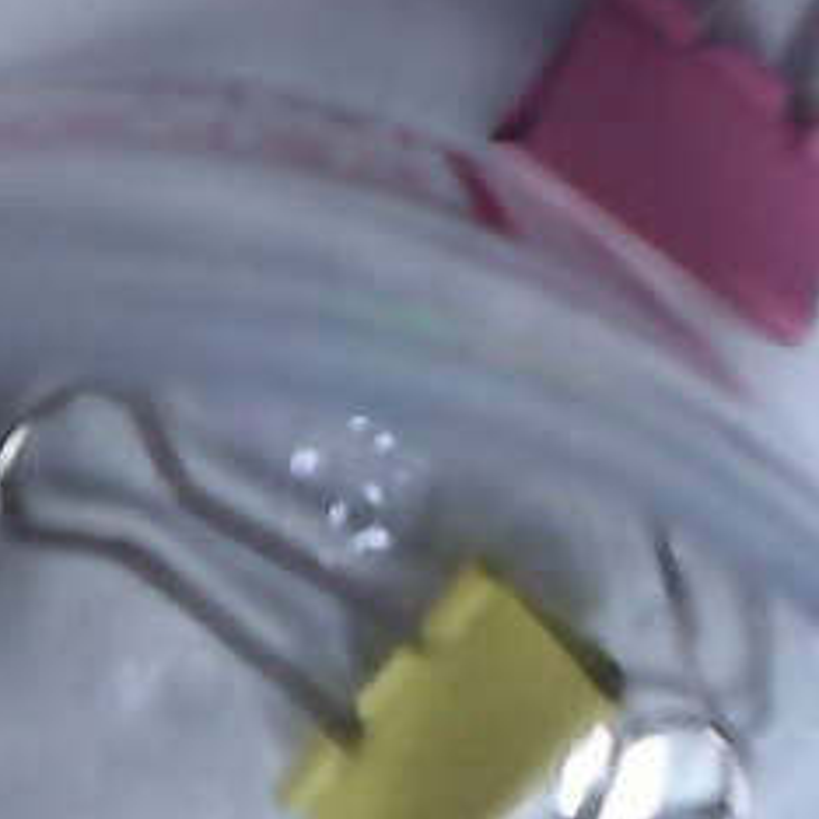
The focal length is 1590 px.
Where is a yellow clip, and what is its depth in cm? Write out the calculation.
Location: (474, 712)
Opposite edges: (372, 679), (515, 808)
Span in pixels = √((515 − 372)² + (808 − 679)²) = 193 px
Physical span ≈ 1.5 cm
Depth = focal length × physical span ÷ span in pixels = 1590 × 1.5 ÷ 193 = 12.4 cm
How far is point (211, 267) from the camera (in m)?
0.119
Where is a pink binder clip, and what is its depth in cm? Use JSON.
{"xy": [722, 155], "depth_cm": 11.5}
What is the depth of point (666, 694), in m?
0.139
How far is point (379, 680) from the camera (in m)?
0.129
